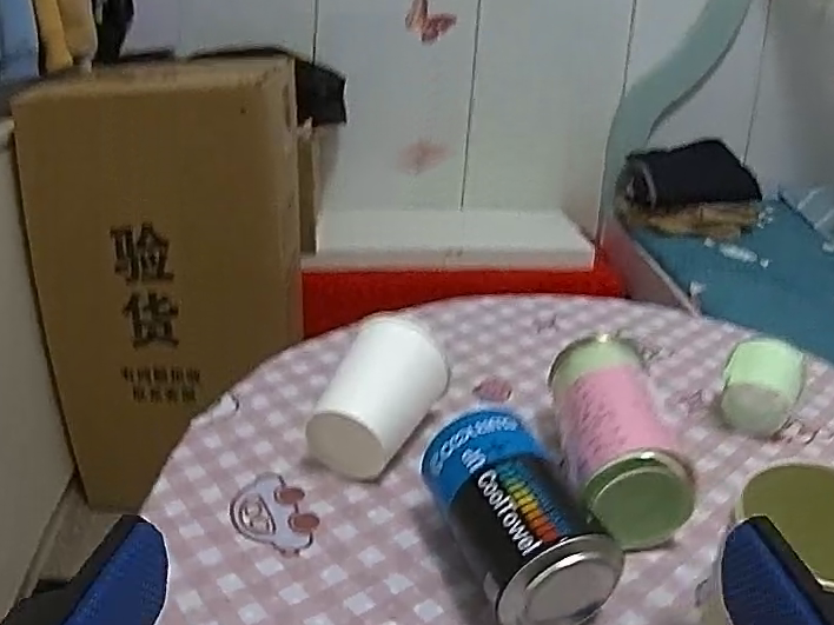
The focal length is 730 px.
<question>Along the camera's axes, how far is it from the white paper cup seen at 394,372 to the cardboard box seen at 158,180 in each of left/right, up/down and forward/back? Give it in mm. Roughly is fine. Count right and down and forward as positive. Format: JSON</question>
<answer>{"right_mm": -414, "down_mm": -247, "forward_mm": 614}</answer>
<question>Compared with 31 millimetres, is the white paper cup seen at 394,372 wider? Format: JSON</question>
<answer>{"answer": true}</answer>
